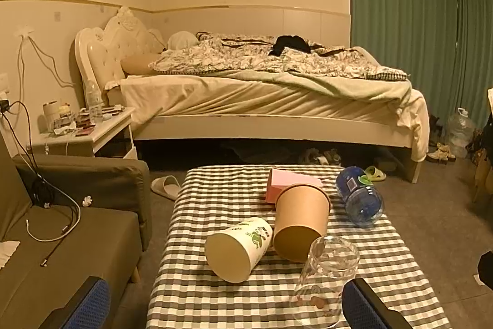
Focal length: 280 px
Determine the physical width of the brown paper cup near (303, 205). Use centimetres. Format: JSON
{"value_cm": 7.2}
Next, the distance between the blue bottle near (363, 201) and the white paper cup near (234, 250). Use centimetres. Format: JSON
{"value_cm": 25.3}
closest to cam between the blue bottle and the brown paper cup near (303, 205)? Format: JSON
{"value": "brown paper cup"}
